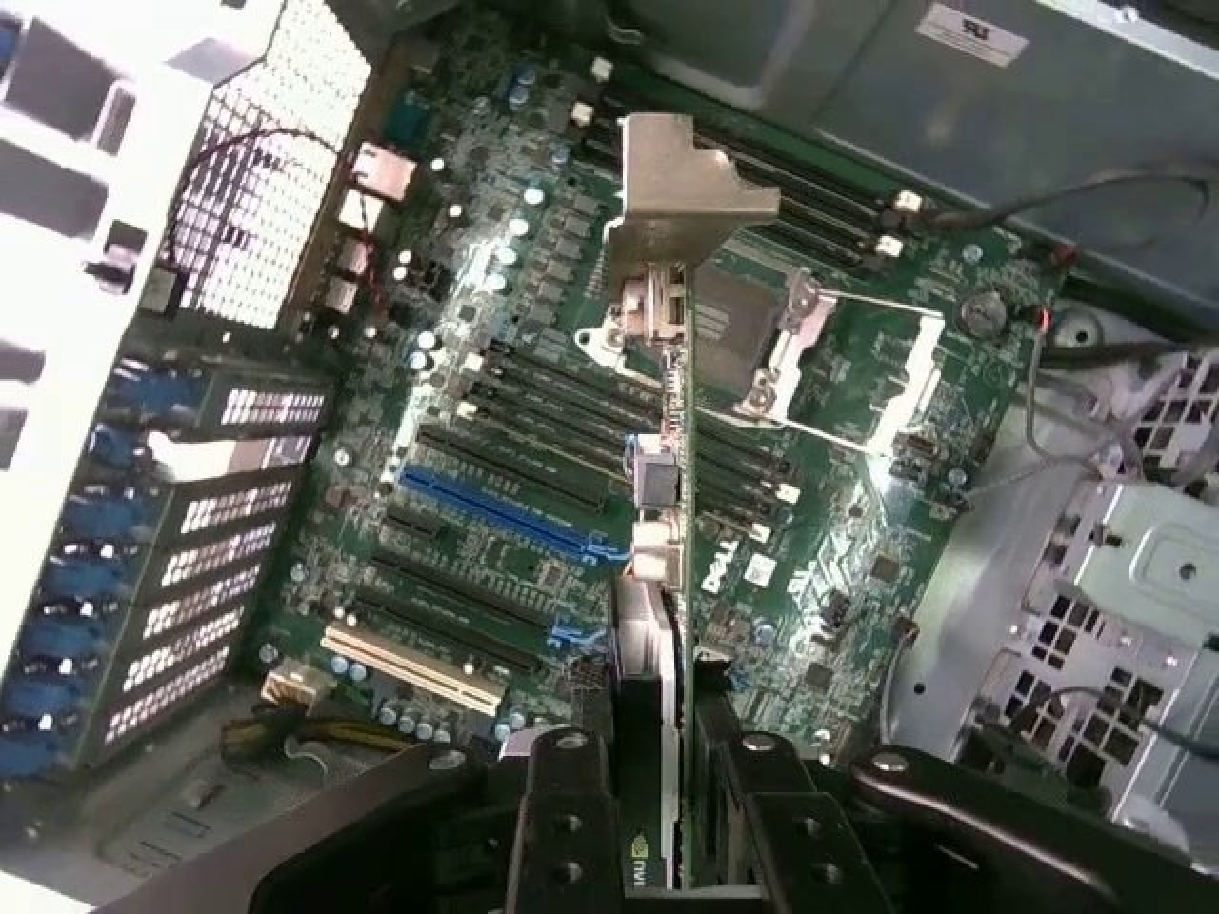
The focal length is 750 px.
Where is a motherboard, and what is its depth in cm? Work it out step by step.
Pixel: (454, 562)
Edge pixels: (333, 321), (930, 573)
Size in the image = sqrt((930 - 333)^2 + (573 - 321)^2) = 648 px
Physical size ≈ 29.6 cm
Depth = focal length * physical size / size in the image = 750 * 29.6 / 648 = 34.3 cm
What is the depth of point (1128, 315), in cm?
35.2
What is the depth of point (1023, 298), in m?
0.336
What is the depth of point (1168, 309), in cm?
34.6
